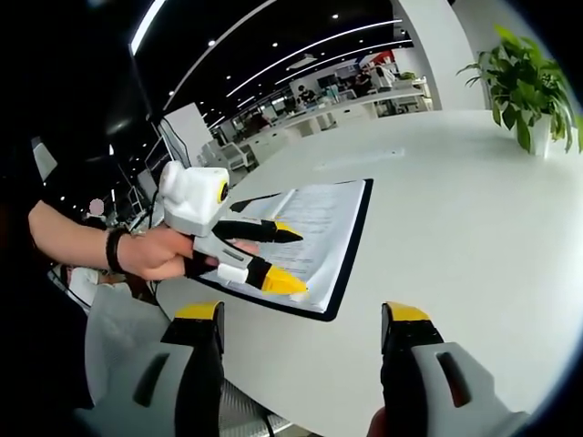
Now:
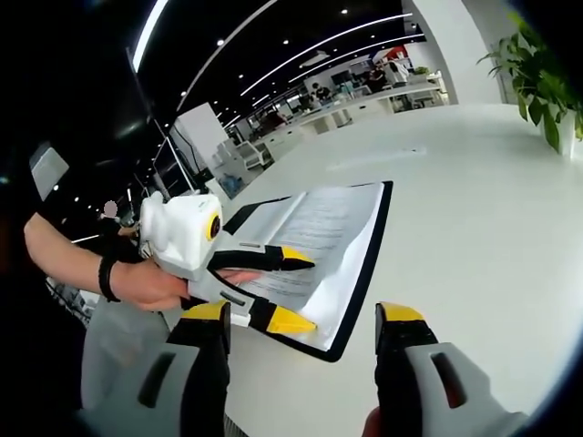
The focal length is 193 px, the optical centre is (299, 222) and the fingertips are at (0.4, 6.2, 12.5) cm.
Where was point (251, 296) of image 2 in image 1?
[250, 255]
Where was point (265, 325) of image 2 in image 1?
[261, 281]
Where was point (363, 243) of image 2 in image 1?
[348, 229]
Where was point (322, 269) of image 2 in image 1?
[312, 249]
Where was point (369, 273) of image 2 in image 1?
[353, 252]
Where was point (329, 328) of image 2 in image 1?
[322, 293]
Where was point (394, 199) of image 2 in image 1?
[375, 195]
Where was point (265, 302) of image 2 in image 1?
[262, 261]
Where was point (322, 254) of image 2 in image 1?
[313, 237]
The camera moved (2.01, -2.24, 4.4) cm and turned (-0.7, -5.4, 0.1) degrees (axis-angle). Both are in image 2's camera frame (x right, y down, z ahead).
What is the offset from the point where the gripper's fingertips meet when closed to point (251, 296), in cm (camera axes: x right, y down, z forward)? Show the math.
Same point in image 1: (250, 255)
Lens distortion: too large to triangulate
Depth ~ 17.5 cm
Right of the camera ~ -4.6 cm
Down from the camera ~ 7.2 cm
Offset = (right, down, depth) - fingertips = (-4.6, 7.2, 17.5) - (0.4, 6.2, 12.5) = (-5.0, 1.0, 5.0) cm
If I closed now, would that point be between the fingertips? no
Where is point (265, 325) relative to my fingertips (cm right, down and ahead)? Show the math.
Same point in image 1: (261, 281)
Lens distortion: too large to triangulate
Depth ~ 15.8 cm
Right of the camera ~ -3.1 cm
Down from the camera ~ 9.5 cm
Offset = (right, down, depth) - fingertips = (-3.1, 9.5, 15.8) - (0.4, 6.2, 12.5) = (-3.5, 3.3, 3.3) cm
If I closed now, would that point be between the fingertips? no
